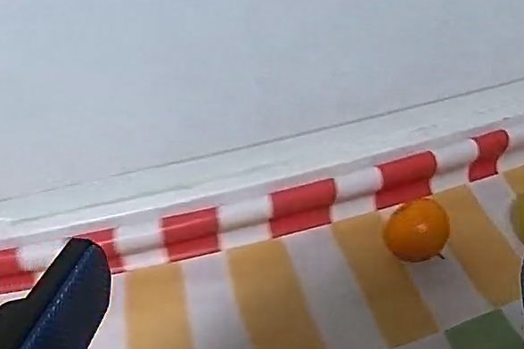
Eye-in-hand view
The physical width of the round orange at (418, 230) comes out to 0.042 meters.
